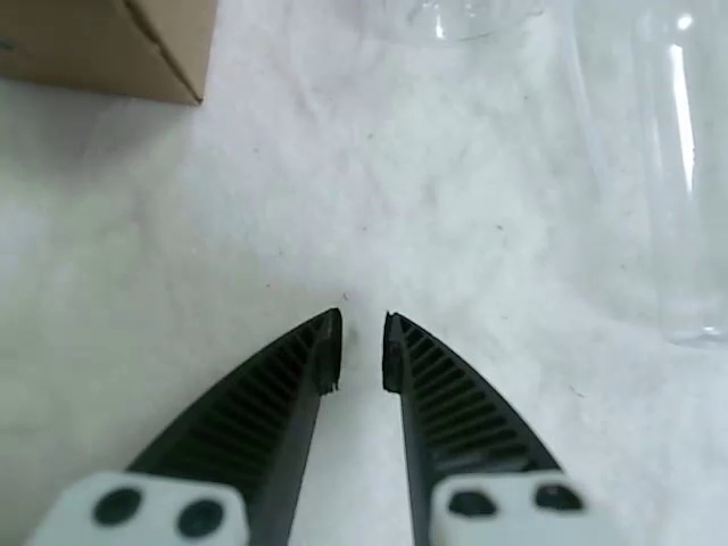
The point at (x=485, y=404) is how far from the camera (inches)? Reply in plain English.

Looks like 4.1 inches.

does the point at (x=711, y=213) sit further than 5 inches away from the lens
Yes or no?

yes

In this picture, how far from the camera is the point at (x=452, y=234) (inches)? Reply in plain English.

7.6 inches or so.

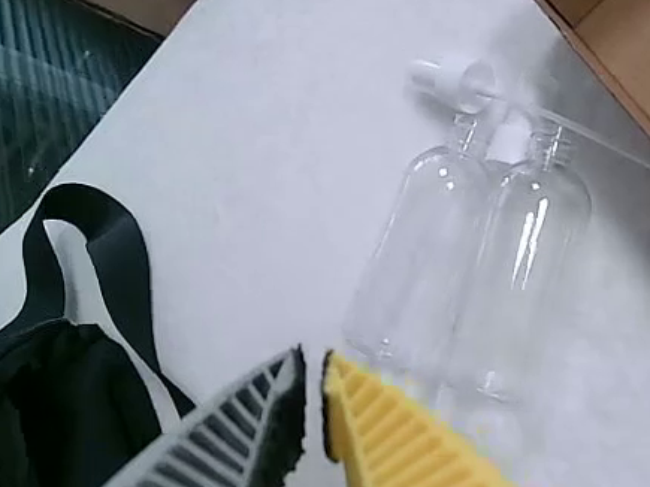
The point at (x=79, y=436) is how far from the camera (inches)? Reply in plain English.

Looks like 14.7 inches.

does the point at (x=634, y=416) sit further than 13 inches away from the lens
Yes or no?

no

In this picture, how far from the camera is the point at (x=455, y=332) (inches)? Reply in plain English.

11.2 inches or so.

